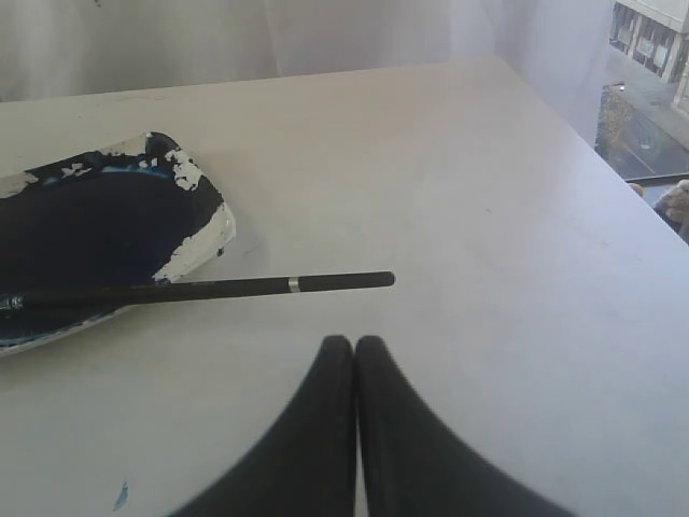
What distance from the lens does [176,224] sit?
434 mm

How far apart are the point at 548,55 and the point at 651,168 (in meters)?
1.322

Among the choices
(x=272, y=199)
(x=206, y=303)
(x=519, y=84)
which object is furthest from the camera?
(x=519, y=84)

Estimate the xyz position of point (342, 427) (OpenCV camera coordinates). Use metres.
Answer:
(0.000, 0.030, 0.084)

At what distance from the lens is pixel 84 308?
13.35 inches

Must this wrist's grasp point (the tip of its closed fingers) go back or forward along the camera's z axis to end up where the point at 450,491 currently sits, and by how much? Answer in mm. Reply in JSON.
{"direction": "back", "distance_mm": 57}

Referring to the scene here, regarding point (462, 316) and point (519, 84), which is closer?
point (462, 316)

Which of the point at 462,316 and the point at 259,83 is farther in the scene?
the point at 259,83

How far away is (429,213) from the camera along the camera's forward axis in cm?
43.2

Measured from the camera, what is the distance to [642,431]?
0.885 ft

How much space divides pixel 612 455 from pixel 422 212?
8.80 inches

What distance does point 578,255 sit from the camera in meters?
0.380

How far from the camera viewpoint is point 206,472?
0.268 m

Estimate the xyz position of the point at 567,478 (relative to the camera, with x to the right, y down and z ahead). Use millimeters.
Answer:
(106, 115, 253)

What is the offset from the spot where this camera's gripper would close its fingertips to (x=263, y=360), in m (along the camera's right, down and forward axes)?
(-0.050, 0.042, 0.201)

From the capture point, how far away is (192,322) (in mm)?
351

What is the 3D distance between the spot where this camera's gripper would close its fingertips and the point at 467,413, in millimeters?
186

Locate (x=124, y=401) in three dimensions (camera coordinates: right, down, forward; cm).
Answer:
(-12.5, 9.4, 30.5)

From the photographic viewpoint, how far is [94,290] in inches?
13.37

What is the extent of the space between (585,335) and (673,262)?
0.340 feet

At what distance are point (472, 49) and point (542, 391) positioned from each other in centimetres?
60.4

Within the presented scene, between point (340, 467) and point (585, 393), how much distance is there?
0.852 feet

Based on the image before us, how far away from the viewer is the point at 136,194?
475 millimetres

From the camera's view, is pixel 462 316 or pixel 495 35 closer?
pixel 462 316

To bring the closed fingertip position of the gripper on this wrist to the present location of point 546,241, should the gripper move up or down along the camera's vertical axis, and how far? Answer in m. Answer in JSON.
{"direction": "up", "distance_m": 0.029}

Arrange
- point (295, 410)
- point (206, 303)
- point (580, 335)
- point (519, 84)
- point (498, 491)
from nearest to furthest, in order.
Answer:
1. point (498, 491)
2. point (295, 410)
3. point (580, 335)
4. point (206, 303)
5. point (519, 84)
